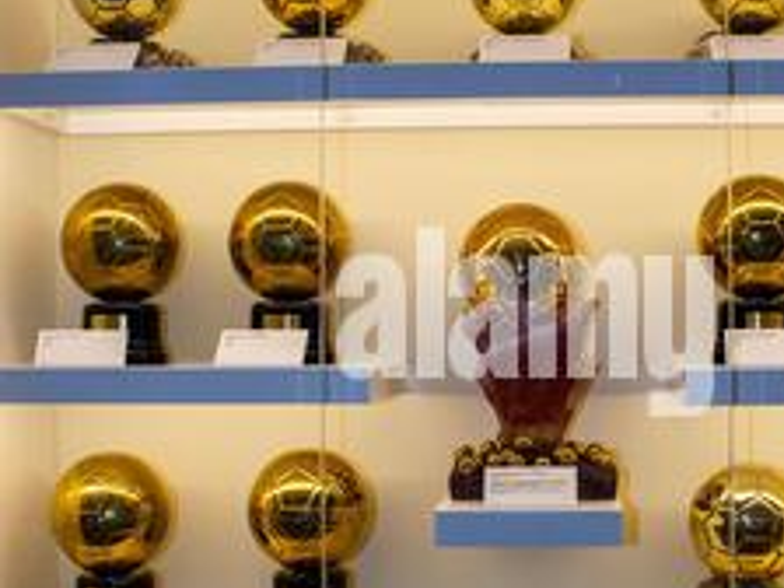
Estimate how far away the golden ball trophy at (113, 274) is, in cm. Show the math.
Opposite edges: (129, 184), (129, 365)
Real span ≈ 26.4 cm
Span in the image = 365 − 184 = 181 px
Focal length ≈ 1310 px
Distance = focal length × real span / span in the image = 1310 × 26.4 / 181 = 191.1 cm
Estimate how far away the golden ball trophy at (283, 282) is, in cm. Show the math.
Opposite edges: (306, 184), (307, 363)
Real span ≈ 25.9 cm
Span in the image = √((307 − 306)² + (363 − 184)²) = 179 px
Distance = focal length × real span / span in the image = 1310 × 25.9 / 179 = 189.5 cm
